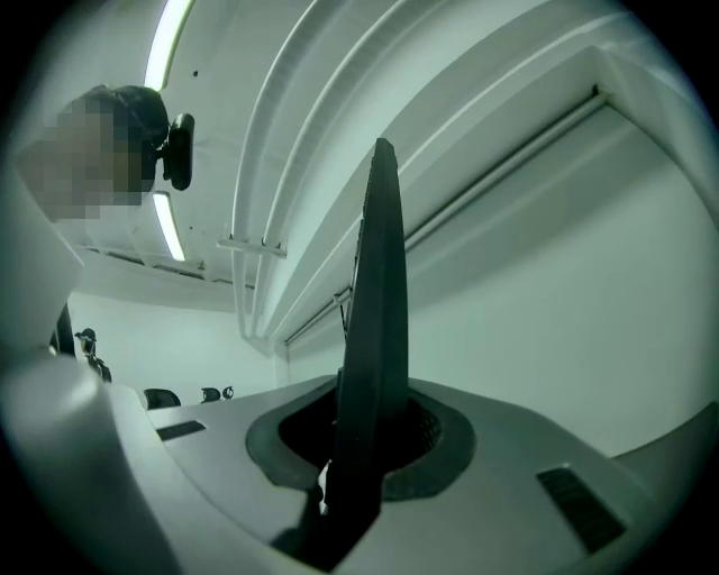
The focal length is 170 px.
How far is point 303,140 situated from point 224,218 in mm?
2066

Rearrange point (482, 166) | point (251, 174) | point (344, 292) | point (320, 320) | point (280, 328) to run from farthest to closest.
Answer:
point (280, 328) > point (320, 320) > point (344, 292) > point (251, 174) > point (482, 166)

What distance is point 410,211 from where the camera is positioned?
2.120 feet

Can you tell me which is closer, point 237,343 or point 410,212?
point 410,212

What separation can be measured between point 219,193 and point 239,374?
2.666 metres

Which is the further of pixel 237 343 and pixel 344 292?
pixel 237 343

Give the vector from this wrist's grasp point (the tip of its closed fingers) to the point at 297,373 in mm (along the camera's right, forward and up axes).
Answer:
(-830, 1919, -1026)

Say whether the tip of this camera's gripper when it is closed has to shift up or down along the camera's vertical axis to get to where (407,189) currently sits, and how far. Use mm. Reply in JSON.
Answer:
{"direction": "up", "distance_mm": 422}

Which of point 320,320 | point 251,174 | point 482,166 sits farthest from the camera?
point 320,320

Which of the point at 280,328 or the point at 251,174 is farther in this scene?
the point at 280,328

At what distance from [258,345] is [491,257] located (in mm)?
3414

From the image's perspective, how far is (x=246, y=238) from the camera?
2.933 feet

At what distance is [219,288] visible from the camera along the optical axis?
8.990 feet

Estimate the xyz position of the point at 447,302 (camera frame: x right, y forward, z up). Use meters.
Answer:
(0.323, 0.597, -0.044)

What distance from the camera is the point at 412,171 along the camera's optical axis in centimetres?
51.8

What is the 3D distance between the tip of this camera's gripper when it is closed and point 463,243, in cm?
63.9

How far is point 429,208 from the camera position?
63.1 cm

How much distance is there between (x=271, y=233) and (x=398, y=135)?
31.78 inches

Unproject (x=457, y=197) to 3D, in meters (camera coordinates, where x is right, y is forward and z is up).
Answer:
(0.377, 0.565, 0.366)

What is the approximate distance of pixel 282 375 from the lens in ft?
7.649

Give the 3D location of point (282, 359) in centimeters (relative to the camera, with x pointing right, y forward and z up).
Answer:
(-123.3, 243.0, -108.4)

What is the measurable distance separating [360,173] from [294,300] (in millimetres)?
1175

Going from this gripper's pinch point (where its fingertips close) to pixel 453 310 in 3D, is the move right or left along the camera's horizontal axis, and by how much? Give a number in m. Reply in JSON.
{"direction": "right", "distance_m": 0.343}

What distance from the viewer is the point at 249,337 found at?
2.722 m

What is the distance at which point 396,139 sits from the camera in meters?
0.511

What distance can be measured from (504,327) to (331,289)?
99.6 centimetres

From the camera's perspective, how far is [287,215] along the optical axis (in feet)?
2.657
